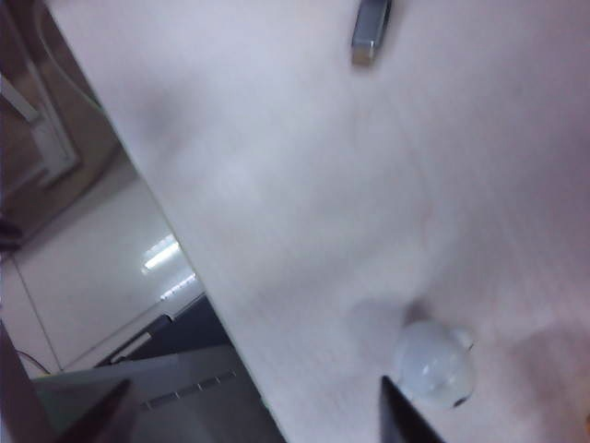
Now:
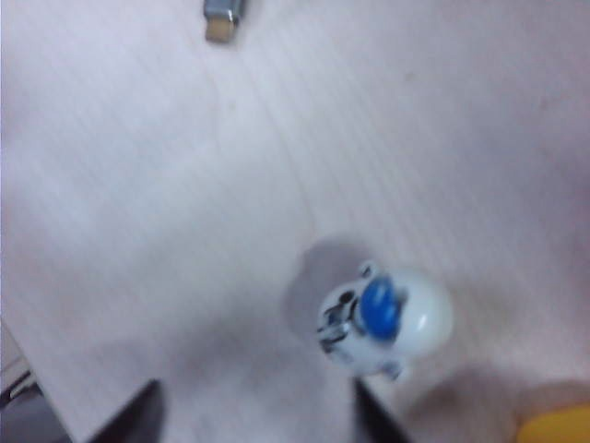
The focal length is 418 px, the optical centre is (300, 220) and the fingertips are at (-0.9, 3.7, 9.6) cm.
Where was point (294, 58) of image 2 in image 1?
[421, 77]
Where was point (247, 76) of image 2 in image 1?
[383, 91]
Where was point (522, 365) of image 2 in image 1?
out of view
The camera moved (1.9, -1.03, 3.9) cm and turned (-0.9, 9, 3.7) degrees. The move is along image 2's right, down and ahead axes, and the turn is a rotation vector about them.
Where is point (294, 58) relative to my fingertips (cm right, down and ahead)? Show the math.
Match in image 1: (421, 77)
Lens distortion: small
Corrected for the turn = (421, 77) rotated by (0.9, -9, -3.7) degrees = (344, 69)
Parallax in x = 344 - 294 = 50 px
Pixels from centre = 344 - 300 = 44 px
Depth = (focal length · move right - pixels from centre · move ahead) / parallax = (418 · 1.9 - 44 · 3.9) / 50 = (794.2 - 171.6) / 50 = 622.6 / 50 = 12.5 cm
Right of the camera = (x - centre x) · depth / focal length = (294 - 300) · 12.5 / 418 = -0.2 cm
Down from the camera = (y - centre y) · depth / focal length = (58 - 220) · 12.5 / 418 = -4.8 cm
Offset = (right, down, depth) - fingertips = (-0.2, -4.8, 12.5) - (-0.9, 3.7, 9.6) = (0.7, -8.5, 2.9) cm
Is that point where the fingertips would close? no
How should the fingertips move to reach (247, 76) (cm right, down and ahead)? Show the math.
Match in image 1: (383, 91)
Lens distortion: small
Corrected for the turn = (383, 91) rotated by (0.9, -9, -3.7) degrees = (308, 83)
Parallax in x = 308 - 247 = 61 px
Pixels from centre = 308 - 300 = 8 px
Depth = (focal length · move right - pixels from centre · move ahead) / parallax = (418 · 1.9 - 8 · 3.9) / 61 = (794.2 - 31.2) / 61 = 763 / 61 = 12.5 cm
Right of the camera = (x - centre x) · depth / focal length = (247 - 300) · 12.5 / 418 = -1.6 cm
Down from the camera = (y - centre y) · depth / focal length = (76 - 220) · 12.5 / 418 = -4.3 cm
Offset = (right, down, depth) - fingertips = (-1.6, -4.3, 12.5) - (-0.9, 3.7, 9.6) = (-0.7, -8.0, 2.9) cm
Is that point where the fingertips would close? no
